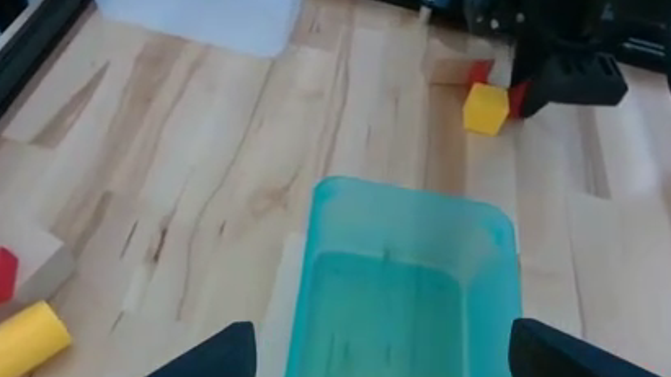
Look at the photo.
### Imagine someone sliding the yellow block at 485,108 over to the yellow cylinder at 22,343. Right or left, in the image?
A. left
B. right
A

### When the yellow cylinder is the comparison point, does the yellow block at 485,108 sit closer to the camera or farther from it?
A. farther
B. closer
A

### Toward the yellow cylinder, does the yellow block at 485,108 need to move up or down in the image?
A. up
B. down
B

